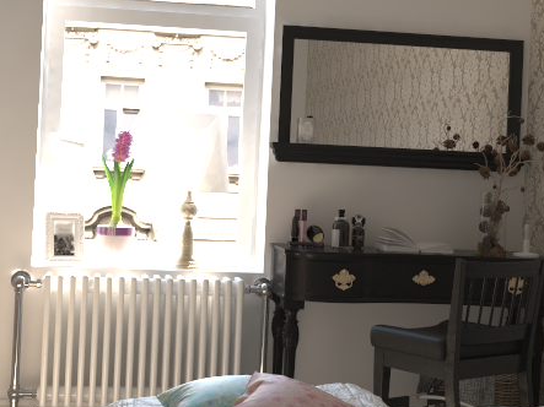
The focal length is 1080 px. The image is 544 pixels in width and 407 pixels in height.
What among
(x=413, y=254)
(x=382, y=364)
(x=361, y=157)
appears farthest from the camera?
(x=361, y=157)

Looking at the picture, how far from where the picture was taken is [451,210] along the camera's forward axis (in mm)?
4660

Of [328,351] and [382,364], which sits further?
[328,351]

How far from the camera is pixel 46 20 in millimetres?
4592

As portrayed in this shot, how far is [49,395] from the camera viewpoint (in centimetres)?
429

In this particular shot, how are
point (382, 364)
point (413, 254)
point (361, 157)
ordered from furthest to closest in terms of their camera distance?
point (361, 157) → point (413, 254) → point (382, 364)

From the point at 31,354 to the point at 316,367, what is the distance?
118cm

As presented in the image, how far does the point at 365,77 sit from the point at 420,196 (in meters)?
0.56

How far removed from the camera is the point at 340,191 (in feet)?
15.0

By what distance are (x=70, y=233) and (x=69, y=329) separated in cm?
43

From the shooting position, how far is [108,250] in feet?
14.7

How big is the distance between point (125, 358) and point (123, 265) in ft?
1.25

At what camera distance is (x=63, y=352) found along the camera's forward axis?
14.5 feet

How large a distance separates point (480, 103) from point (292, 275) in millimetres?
1174

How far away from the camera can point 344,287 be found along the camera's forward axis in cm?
415

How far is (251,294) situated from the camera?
453 cm

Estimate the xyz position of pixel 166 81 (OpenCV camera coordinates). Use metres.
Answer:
(-0.46, -0.53, 4.69)

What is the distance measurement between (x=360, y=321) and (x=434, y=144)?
819mm

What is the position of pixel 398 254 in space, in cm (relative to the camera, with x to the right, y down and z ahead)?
(49, 20, 423)

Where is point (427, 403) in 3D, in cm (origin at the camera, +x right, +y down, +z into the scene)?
(58, 74, 405)

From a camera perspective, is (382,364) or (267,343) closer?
(382,364)

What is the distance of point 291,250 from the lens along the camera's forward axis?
4.19 metres
